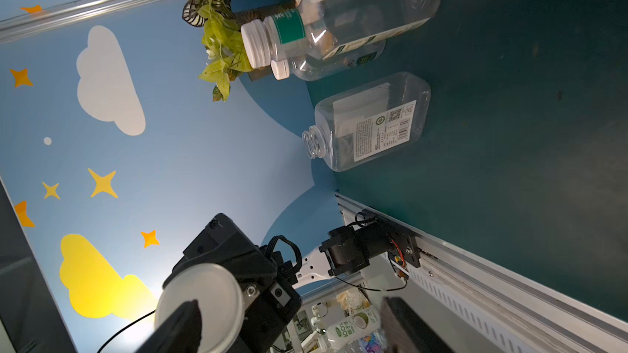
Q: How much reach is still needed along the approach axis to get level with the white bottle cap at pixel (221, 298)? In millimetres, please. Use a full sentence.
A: The remaining forward travel before the fingers are even with the white bottle cap at pixel (221, 298) is 35mm.
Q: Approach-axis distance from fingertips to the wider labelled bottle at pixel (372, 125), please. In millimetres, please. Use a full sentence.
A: To be level with the wider labelled bottle at pixel (372, 125), the gripper must still advance 244mm.
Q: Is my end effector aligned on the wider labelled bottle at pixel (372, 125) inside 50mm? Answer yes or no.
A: No
